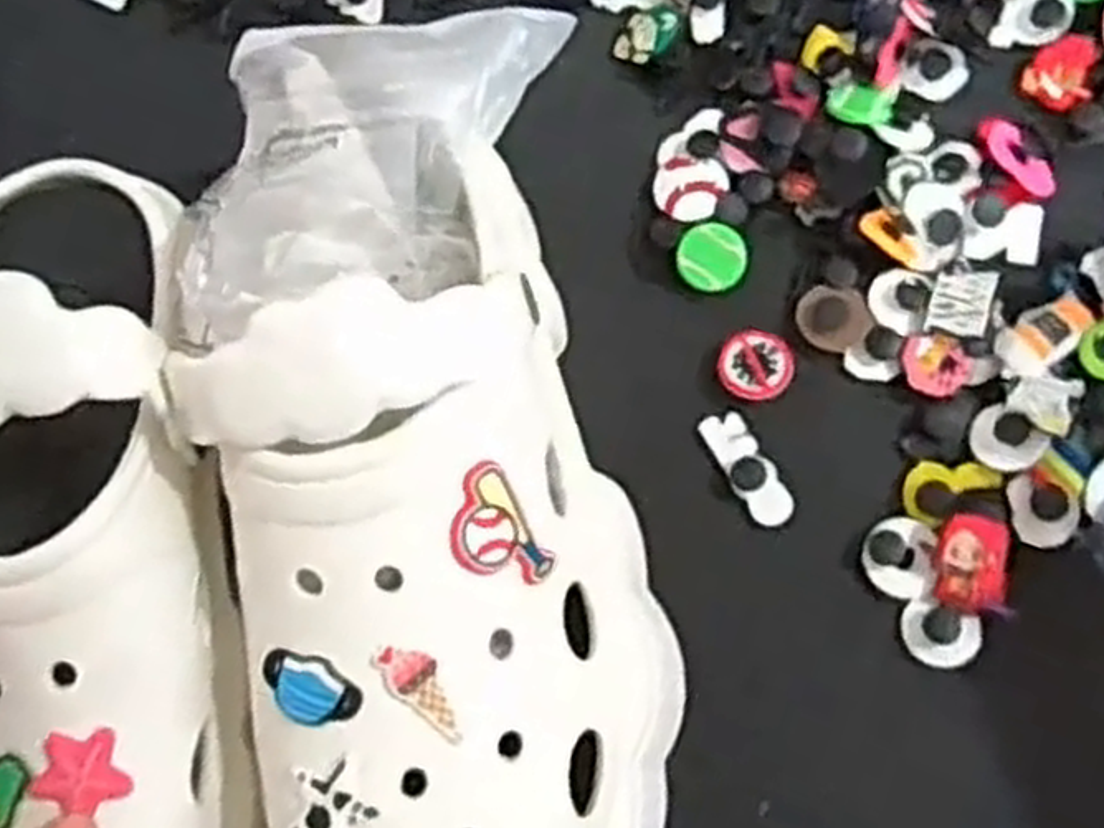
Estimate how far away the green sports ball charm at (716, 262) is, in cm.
43.0
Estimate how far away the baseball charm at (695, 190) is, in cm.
43.9
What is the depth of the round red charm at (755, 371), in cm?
42.1
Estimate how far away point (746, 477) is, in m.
0.41
